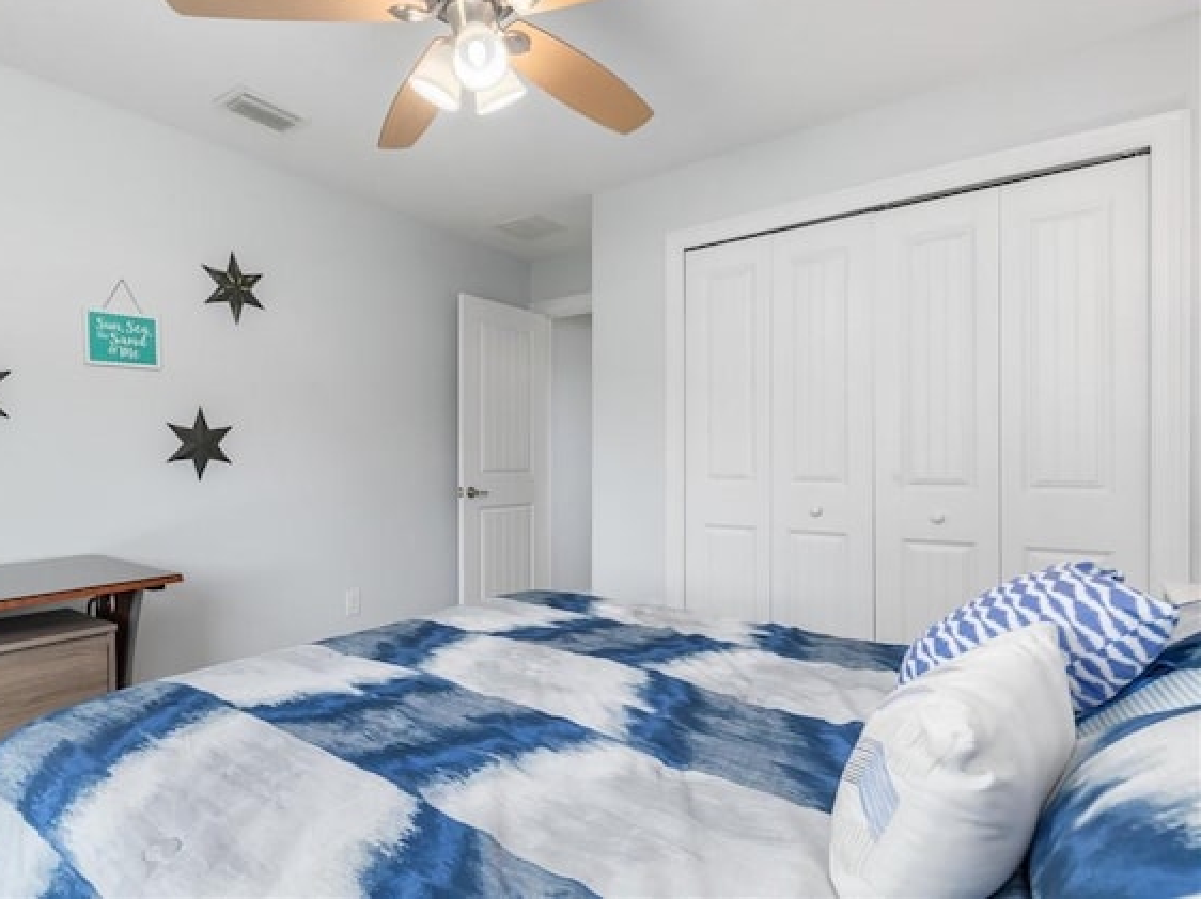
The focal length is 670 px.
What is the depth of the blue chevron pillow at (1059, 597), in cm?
91.1
